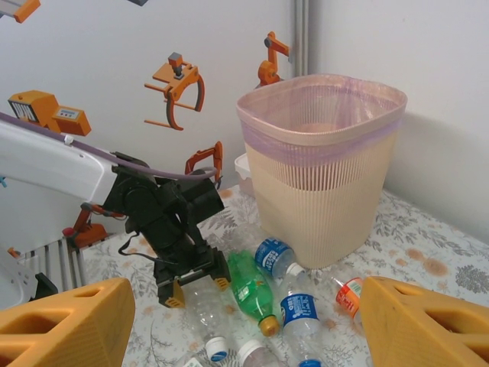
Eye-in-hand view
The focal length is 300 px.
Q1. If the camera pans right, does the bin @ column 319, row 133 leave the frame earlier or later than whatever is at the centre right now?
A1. later

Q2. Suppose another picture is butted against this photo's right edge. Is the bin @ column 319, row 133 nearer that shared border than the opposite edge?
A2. yes

